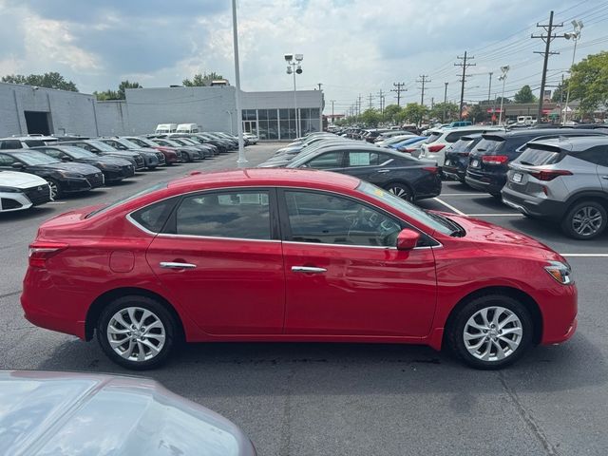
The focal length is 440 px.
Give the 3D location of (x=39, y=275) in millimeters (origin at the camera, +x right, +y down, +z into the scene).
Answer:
(-2178, 387, 3592)

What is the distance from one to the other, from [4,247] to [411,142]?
1812cm

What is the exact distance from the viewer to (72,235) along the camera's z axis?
362 cm

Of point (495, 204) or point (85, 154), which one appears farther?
point (85, 154)

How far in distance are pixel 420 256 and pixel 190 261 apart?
5.94ft

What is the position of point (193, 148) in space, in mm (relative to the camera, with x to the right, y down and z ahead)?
(-7011, -5025, 27641)

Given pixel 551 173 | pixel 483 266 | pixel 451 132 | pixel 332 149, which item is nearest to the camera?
pixel 483 266

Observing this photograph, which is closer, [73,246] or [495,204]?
[73,246]

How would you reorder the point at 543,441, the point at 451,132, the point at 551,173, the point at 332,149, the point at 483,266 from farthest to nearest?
1. the point at 451,132
2. the point at 332,149
3. the point at 551,173
4. the point at 483,266
5. the point at 543,441

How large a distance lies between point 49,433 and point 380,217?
2.64 metres

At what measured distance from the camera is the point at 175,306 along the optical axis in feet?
11.5

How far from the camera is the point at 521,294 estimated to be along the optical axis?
3533 mm

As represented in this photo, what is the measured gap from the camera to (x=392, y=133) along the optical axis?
3366cm

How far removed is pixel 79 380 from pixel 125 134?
59918 mm

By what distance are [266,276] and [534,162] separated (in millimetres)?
6613

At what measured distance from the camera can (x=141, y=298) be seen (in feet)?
11.6

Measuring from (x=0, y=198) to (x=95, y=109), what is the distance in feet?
150

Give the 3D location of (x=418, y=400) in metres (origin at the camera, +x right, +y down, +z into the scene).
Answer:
(0.84, 1.27, 3.21)

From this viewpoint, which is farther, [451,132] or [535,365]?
[451,132]

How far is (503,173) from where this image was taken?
398 inches

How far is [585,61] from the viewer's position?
45.1 meters

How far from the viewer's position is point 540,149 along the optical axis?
26.5 ft

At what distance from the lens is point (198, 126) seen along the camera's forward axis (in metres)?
53.6
